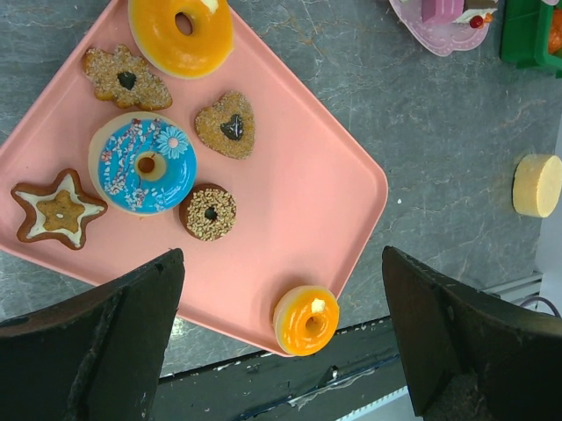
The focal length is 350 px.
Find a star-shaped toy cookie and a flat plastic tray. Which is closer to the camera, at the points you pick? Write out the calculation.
Star-shaped toy cookie: pixel (57, 210), depth ≈ 21.0 cm
Flat plastic tray: pixel (308, 174), depth ≈ 33.4 cm
Compare the depths: 21.0 < 33.4
Answer: star-shaped toy cookie
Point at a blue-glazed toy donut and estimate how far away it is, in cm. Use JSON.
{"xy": [143, 164], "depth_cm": 23.6}
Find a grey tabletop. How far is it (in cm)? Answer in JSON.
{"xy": [421, 114], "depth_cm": 42.2}
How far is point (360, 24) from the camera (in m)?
0.344
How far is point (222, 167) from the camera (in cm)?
28.2
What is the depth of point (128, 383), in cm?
9.8
